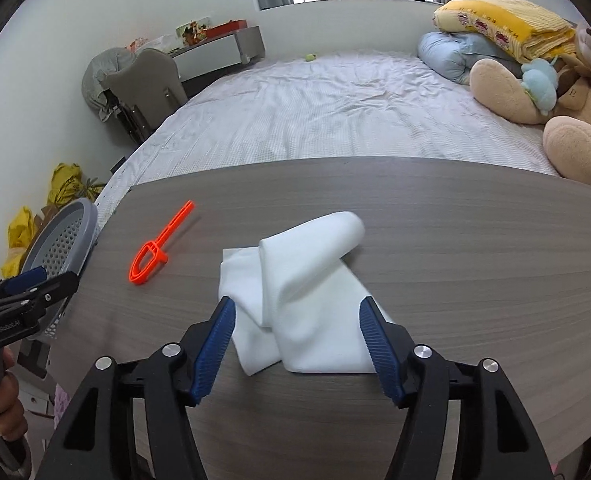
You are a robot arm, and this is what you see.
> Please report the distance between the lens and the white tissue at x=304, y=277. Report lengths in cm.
13.9cm
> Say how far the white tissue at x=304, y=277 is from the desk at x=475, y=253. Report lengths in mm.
137mm
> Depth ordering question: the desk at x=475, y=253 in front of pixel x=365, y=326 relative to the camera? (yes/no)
no
